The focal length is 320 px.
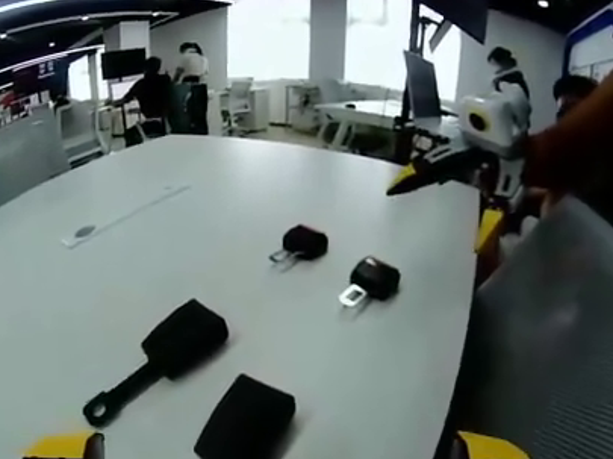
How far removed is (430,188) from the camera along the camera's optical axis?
0.722 meters

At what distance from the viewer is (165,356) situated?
0.244 meters

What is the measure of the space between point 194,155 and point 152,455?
2.698 feet

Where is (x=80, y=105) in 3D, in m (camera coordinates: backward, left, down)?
(-2.521, 2.227, -1.390)

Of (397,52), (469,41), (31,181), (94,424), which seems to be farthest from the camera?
(397,52)

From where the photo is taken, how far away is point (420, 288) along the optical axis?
386 mm

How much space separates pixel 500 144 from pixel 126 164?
0.906 meters

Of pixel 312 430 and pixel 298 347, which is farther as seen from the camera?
pixel 298 347

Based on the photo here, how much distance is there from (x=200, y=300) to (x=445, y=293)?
0.996 feet

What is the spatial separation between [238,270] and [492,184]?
33.3 cm

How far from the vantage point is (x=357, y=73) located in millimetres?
4209

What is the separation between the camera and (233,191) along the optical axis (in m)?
0.627

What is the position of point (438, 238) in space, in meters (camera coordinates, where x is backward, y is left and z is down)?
(-0.507, -0.221, 0.009)

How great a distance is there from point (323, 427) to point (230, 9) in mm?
6056

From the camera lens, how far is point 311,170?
0.760 metres

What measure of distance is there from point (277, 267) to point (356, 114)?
2.166m

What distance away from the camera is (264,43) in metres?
4.595

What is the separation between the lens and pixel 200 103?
303.2 centimetres

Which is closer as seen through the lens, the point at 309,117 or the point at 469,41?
the point at 469,41

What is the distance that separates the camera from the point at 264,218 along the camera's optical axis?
527 mm

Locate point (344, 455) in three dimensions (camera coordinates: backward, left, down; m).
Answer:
(-0.200, -0.034, 0.169)

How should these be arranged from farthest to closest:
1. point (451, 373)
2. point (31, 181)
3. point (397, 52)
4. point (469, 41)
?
point (397, 52) > point (469, 41) > point (31, 181) > point (451, 373)
